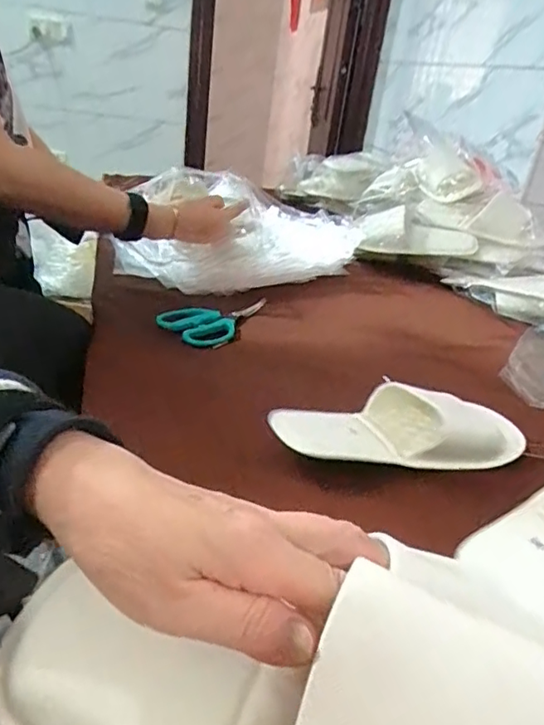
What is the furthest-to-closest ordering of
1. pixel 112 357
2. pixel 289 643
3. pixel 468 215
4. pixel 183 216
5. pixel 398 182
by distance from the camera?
1. pixel 398 182
2. pixel 468 215
3. pixel 183 216
4. pixel 112 357
5. pixel 289 643

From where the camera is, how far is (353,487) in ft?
1.464

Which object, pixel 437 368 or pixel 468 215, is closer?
pixel 437 368

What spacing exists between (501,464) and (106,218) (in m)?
0.552

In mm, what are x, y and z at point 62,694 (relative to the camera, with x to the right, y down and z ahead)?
(-84, 133, 224)

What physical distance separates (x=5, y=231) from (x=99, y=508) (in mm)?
703

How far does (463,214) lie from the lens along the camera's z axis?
101.9 centimetres

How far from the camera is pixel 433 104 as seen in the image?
2.388 m

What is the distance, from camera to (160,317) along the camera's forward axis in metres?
0.655

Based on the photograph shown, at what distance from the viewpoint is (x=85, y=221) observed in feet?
2.378

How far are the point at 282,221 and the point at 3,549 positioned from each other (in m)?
0.847

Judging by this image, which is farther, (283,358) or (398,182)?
(398,182)

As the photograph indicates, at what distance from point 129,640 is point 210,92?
8.269ft

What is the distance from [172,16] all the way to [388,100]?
3.461ft

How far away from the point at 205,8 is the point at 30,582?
2436 millimetres

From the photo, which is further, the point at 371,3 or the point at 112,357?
the point at 371,3

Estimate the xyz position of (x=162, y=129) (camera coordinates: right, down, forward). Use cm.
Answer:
(-47.4, -101.2, 242.4)

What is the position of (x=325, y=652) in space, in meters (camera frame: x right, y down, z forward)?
(0.019, 0.104, 0.199)

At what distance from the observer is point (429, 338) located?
0.729 m

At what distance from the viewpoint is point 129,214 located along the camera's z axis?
2.367 feet

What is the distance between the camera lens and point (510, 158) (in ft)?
6.358

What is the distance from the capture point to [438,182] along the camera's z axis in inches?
41.85

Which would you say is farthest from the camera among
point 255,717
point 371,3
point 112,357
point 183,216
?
point 371,3
